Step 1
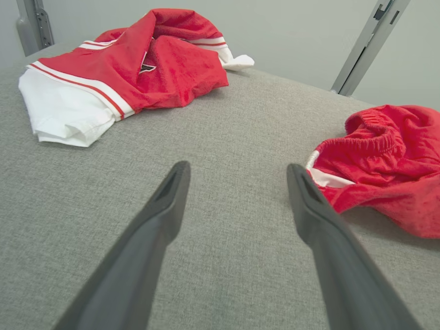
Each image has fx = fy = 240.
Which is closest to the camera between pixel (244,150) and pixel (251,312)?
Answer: pixel (251,312)
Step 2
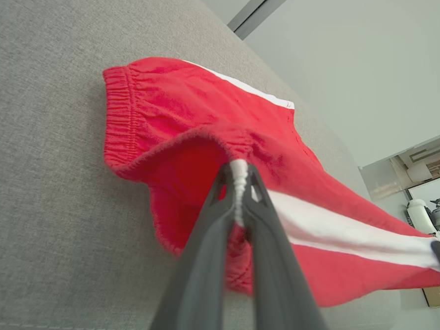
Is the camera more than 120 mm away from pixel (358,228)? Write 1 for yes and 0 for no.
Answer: 1
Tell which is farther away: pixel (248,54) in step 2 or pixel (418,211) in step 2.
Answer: pixel (418,211) in step 2
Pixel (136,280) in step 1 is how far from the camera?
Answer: 63 mm
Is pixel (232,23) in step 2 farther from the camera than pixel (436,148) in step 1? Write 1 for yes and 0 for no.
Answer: 1
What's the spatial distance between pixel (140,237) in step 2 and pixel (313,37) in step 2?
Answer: 860 mm
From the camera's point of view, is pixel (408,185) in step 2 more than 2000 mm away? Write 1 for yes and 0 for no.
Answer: 1
